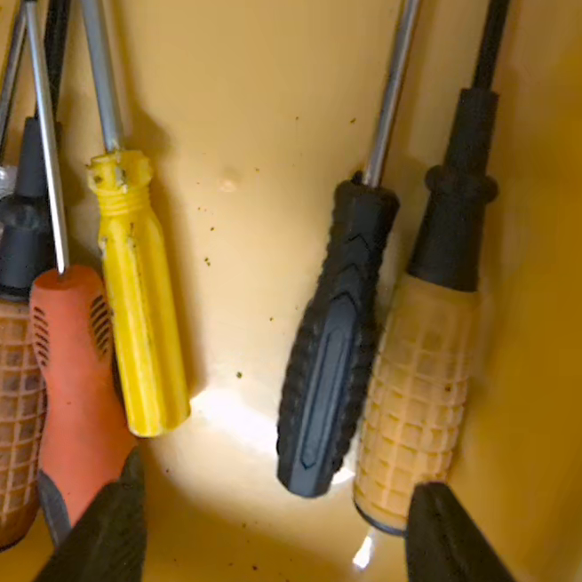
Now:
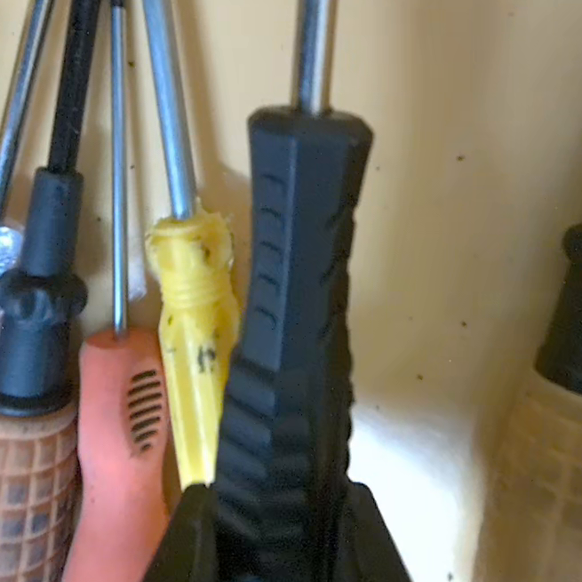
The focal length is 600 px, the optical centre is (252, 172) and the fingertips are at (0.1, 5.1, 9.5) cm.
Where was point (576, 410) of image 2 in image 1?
[430, 294]
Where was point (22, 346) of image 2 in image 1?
[18, 248]
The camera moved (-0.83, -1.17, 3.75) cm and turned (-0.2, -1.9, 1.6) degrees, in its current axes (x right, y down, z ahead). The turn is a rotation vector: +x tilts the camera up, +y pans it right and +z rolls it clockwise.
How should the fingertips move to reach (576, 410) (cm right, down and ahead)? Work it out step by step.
Match in image 1: (430, 294)
Lens distortion: small
Without the rotation = (430, 294) rotated by (0.2, 1.9, -1.6) degrees = (455, 288)
Shift in y = 288 - 410 = -122 px
Pixels from centre = 288 - 172 = 116 px
Depth = (focal length * move down - pixels from centre * move ahead) / shift = (600 * (-1.17) - 116 * 3.75) / (-122) = (-702 - 435) / (-122) = -1137 / (-122) = 9.3 cm
Right of the camera ≈ 5.0 cm
Down from the camera ≈ 3.5 cm
Offset = (right, down, depth) - fingertips = (5.0, 3.5, 9.3) - (0.1, 5.1, 9.5) = (4.9, -1.6, -0.2) cm
Between the fingers? maybe
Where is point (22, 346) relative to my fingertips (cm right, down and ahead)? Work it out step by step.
Match in image 1: (18, 248)
Lens distortion: small
Without the rotation = (18, 248) rotated by (0.2, 1.9, -1.6) degrees = (43, 251)
Shift in y = 251 - 346 = -95 px
Pixels from centre = 251 - 172 = 79 px
Depth = (focal length * move down - pixels from centre * move ahead) / shift = (600 * (-1.17) - 79 * 3.75) / (-95) = (-702 - 296.25) / (-95) = -998.25 / (-95) = 10.5 cm
Right of the camera = (x - centre x) * depth / focal length = (22 - 252) * 10.5 / 600 = -4.0 cm
Down from the camera = (y - centre y) * depth / focal length = (346 - 172) * 10.5 / 600 = 3.0 cm
Offset = (right, down, depth) - fingertips = (-4.0, 3.0, 10.5) - (0.1, 5.1, 9.5) = (-4.1, -2.1, 1.0) cm
Between the fingers? no
